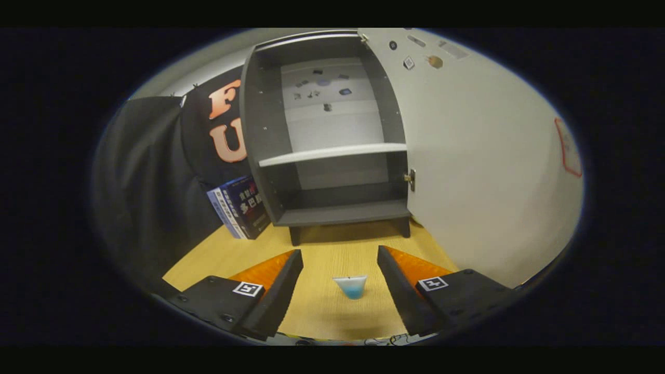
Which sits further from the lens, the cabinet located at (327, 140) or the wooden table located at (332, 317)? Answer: The cabinet.
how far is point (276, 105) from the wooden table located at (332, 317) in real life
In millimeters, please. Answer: 717 mm.
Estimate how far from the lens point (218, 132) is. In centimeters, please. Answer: 78.4 cm.
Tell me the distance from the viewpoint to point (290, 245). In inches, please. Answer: 19.5 in.
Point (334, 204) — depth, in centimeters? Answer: 52.9 cm.
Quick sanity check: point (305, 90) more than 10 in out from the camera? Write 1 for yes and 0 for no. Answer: 1
